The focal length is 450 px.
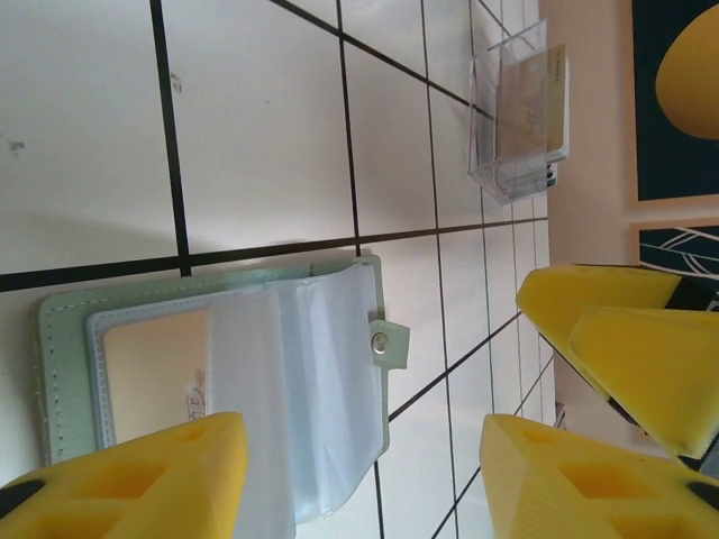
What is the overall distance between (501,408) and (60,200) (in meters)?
0.41

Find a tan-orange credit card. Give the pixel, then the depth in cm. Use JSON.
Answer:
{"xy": [152, 376], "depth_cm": 12.5}

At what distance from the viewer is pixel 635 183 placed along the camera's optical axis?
2.063ft

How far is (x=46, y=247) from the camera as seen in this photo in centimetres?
10.8

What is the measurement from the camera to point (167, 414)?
12.7 centimetres

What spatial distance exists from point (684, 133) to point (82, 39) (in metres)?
0.72

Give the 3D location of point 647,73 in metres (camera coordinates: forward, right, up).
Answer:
(0.611, 0.403, 0.276)

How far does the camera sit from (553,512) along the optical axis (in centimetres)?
6.1

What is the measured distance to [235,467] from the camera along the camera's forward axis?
87mm

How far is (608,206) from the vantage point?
648 mm

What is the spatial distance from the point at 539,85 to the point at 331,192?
23.4cm

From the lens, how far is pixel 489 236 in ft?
1.32

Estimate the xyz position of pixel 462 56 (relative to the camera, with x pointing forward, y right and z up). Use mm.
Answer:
(352, 84, 172)

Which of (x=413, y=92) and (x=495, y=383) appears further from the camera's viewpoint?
(x=495, y=383)

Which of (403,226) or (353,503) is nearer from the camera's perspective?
(353,503)

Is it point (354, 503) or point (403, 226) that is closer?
point (354, 503)

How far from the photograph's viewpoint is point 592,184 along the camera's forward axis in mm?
654

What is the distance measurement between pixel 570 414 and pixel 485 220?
46.2 cm
